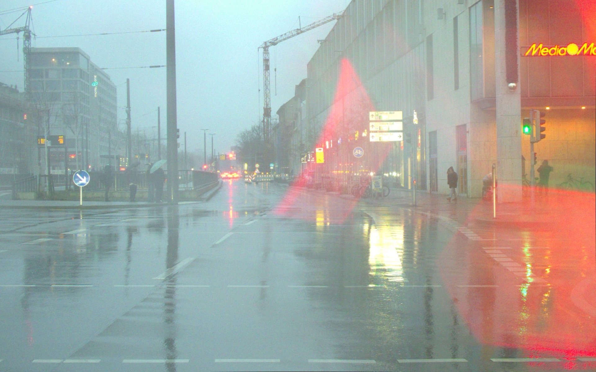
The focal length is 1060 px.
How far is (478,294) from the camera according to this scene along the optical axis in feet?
167

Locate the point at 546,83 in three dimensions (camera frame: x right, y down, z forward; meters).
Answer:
(11.39, -4.45, 48.38)

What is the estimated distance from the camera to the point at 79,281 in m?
39.2

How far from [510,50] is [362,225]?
19.2 metres

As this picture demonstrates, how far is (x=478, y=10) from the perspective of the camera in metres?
50.8

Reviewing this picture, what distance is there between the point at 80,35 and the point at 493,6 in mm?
19390

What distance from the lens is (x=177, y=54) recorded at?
150 ft

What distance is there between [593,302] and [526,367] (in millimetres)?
4202

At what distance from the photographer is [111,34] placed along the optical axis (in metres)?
45.7

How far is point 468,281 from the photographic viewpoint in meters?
56.1

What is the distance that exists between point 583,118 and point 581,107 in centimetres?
69

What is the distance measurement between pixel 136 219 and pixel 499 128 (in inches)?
775

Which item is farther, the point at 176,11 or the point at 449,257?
the point at 449,257

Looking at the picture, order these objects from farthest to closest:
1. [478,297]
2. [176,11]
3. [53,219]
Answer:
[478,297], [176,11], [53,219]

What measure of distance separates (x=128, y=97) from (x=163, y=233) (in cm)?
725

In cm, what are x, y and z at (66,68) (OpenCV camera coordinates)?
(-843, -414, 3905)

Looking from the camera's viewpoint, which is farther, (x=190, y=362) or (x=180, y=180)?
(x=180, y=180)

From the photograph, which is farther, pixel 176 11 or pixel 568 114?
pixel 568 114

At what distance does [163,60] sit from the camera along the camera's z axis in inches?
1555

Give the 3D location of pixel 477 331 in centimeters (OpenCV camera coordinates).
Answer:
(951, 777, 5561)

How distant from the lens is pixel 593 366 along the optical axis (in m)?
8.15

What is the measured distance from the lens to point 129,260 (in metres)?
39.5

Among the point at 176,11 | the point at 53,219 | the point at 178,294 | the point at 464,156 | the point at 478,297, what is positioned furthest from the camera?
the point at 464,156
